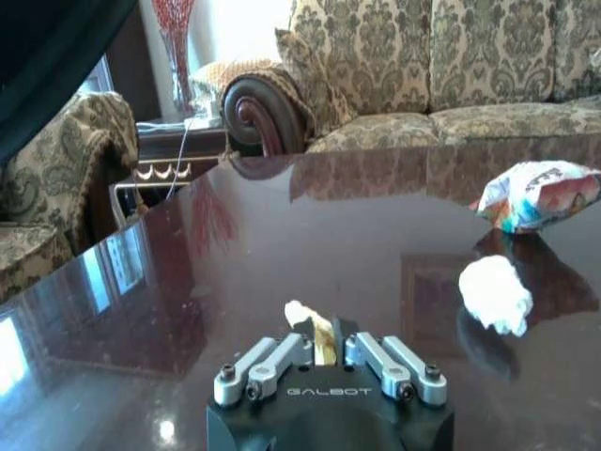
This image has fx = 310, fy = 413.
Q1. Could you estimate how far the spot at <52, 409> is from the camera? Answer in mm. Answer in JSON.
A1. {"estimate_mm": 215}

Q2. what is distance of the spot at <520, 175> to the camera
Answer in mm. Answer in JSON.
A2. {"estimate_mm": 312}

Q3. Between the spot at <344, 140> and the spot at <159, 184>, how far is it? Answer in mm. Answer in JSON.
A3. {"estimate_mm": 930}

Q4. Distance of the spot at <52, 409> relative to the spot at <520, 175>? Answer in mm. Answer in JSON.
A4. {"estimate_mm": 435}

